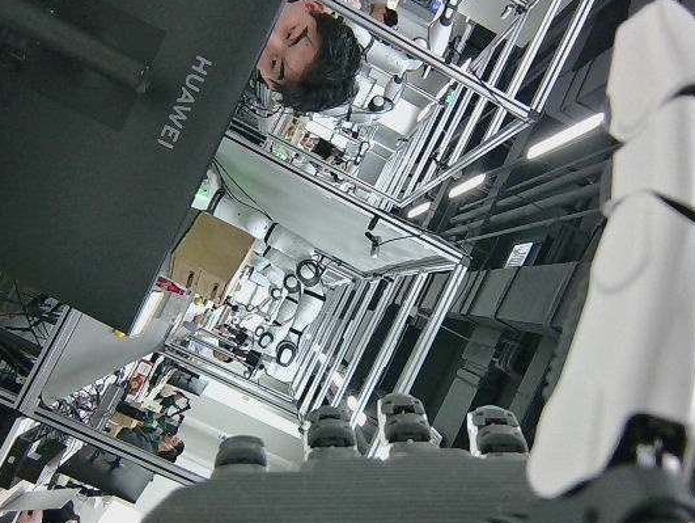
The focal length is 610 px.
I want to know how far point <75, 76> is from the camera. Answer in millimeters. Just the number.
685
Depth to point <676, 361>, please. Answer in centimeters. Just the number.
7.5
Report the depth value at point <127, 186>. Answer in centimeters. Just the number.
68.8
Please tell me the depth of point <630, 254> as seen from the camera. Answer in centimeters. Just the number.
8.3
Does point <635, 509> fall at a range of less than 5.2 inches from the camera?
yes
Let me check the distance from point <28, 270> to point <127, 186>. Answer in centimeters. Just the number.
15.3
